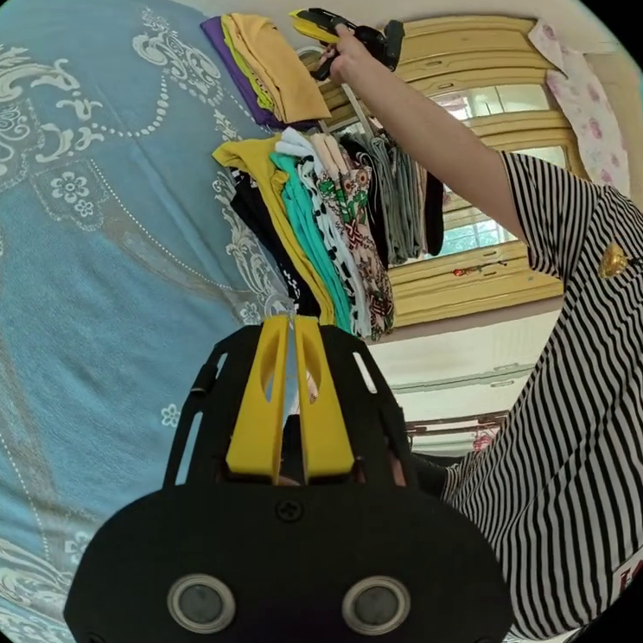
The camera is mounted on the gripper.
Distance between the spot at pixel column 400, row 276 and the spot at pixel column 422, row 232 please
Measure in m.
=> About 1.09 m.
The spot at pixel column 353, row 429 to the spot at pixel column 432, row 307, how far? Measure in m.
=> About 2.07 m.
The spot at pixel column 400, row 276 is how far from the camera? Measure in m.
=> About 1.84 m.
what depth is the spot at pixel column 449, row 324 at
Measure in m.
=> About 1.94 m.
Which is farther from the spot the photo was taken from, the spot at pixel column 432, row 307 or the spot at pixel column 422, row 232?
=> The spot at pixel column 432, row 307.
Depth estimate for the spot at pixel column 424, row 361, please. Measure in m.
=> About 2.21 m.
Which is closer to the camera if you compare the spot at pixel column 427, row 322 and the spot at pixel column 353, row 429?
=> The spot at pixel column 353, row 429.
